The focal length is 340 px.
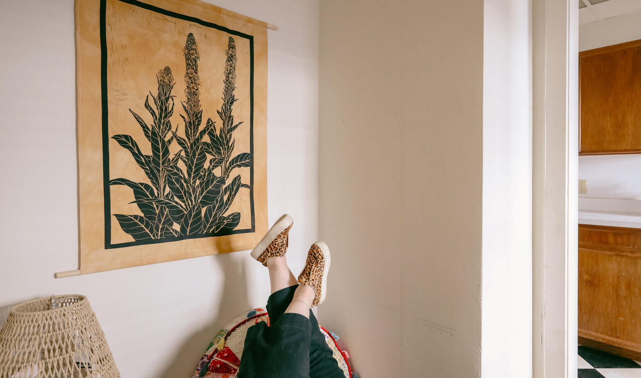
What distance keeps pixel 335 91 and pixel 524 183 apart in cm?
96

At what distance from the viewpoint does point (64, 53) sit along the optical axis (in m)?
1.07

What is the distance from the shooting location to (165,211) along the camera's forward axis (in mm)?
1274

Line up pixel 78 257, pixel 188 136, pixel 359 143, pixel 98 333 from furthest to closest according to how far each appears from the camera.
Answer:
pixel 359 143 > pixel 188 136 > pixel 78 257 > pixel 98 333

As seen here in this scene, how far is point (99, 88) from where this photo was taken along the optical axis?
1127mm

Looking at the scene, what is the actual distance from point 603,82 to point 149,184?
1.65 meters

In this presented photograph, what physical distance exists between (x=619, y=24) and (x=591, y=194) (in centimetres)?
58

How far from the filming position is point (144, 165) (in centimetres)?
122

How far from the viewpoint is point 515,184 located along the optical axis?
132 centimetres

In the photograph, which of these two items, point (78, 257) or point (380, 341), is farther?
point (380, 341)

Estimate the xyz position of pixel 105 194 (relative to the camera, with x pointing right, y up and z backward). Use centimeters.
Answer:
(-73, -2, -114)

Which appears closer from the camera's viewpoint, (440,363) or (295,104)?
(440,363)

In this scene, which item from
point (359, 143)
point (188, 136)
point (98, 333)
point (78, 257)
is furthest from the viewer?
point (359, 143)

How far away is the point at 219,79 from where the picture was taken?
4.63 feet

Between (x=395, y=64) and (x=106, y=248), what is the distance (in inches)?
51.6

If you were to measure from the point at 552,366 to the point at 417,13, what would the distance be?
150 cm

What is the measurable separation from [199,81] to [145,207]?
54cm

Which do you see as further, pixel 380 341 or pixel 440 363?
pixel 380 341

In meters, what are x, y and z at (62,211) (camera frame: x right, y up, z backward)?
(-0.82, -0.07, -1.07)

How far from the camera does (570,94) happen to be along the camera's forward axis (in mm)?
1277

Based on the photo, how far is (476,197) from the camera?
118 cm

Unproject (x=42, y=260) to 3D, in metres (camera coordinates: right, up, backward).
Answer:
(-0.85, -0.22, -1.03)

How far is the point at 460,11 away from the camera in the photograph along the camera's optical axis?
4.00 ft
